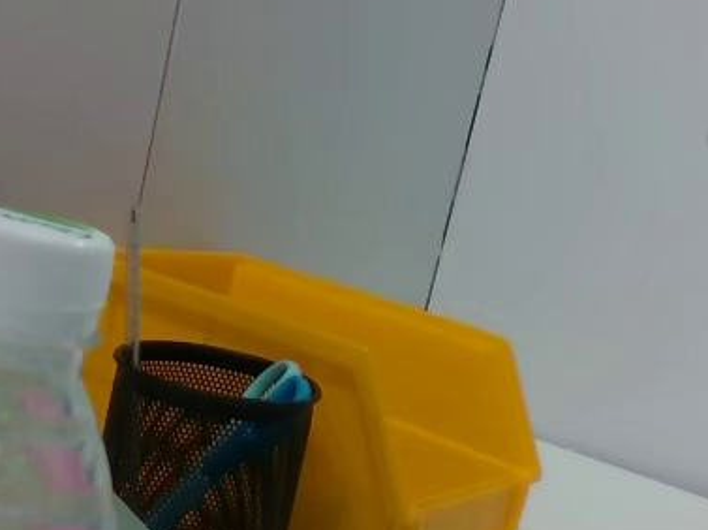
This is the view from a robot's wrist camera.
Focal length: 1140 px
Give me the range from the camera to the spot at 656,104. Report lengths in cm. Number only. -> 89.4
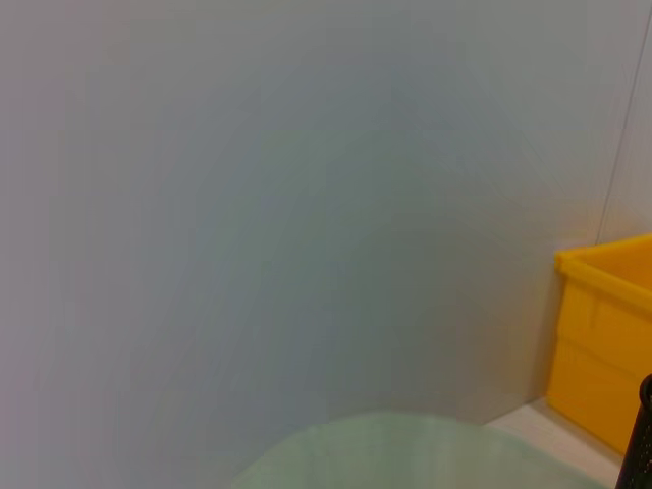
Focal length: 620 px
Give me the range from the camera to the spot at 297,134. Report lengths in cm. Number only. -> 27.2
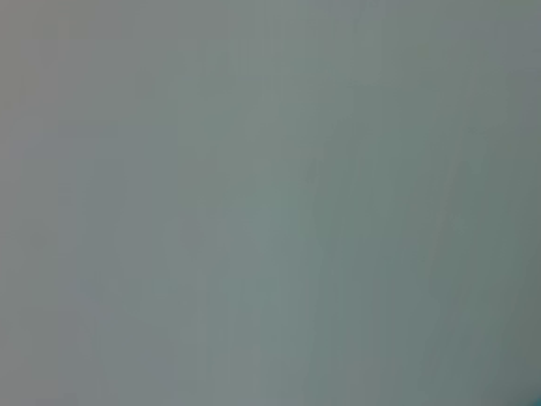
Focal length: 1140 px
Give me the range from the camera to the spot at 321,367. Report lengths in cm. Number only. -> 18.9
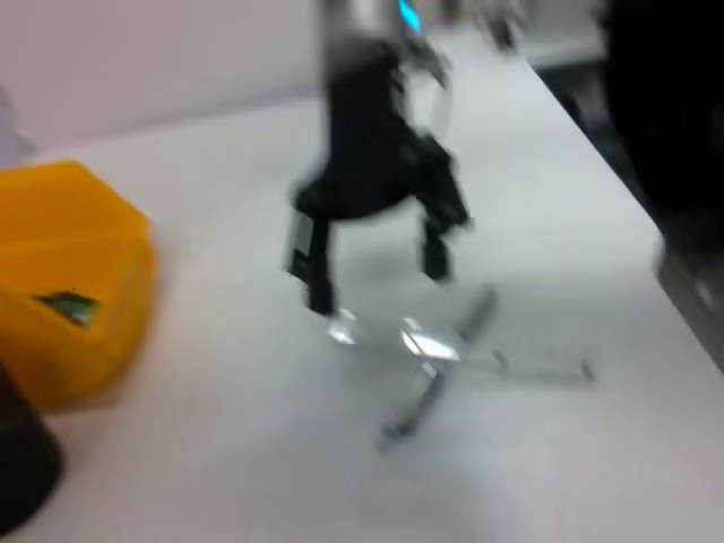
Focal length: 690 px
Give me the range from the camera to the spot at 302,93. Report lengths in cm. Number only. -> 85.0
